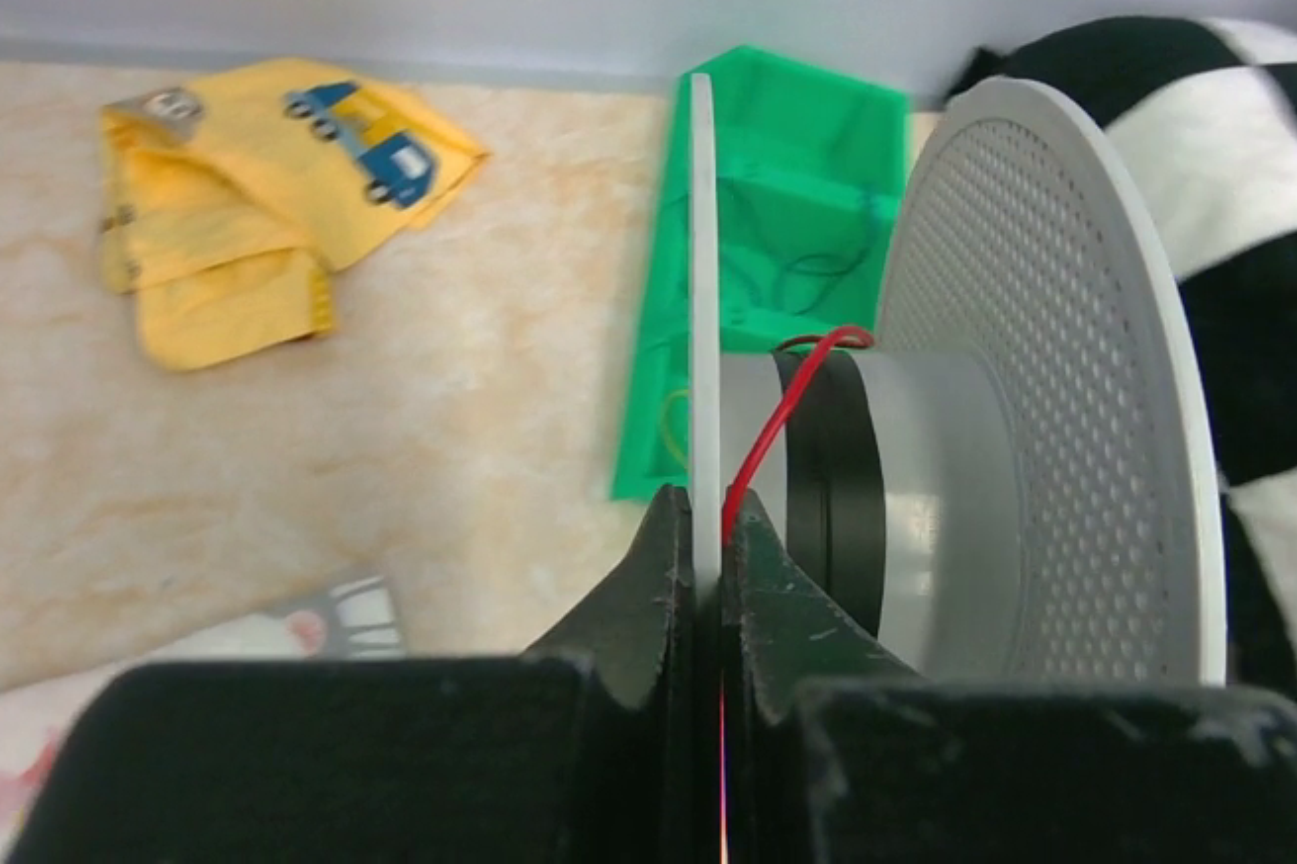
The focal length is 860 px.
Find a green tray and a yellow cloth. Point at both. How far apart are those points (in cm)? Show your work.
Green tray: pixel (795, 281), depth ≈ 66.8 cm
Yellow cloth: pixel (277, 161), depth ≈ 56.3 cm
Offset in the image plane ≈ 35.9 cm
Depth offset = 66.8 - 56.3 = 10.5 cm
Straight-line distance = sqrt(offset in the image plane^2 + depth offset^2) = sqrt(35.9^2 + 10.5^2) = 37.4 cm
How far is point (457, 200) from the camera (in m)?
0.624
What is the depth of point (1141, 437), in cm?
12.2
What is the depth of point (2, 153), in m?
0.547
